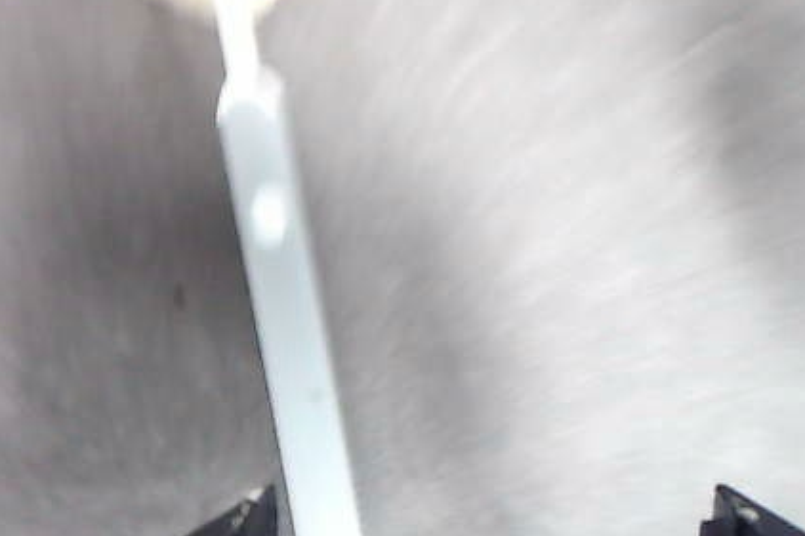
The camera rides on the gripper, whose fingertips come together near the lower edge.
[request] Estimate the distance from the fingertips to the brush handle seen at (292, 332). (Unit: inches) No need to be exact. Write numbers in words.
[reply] six inches
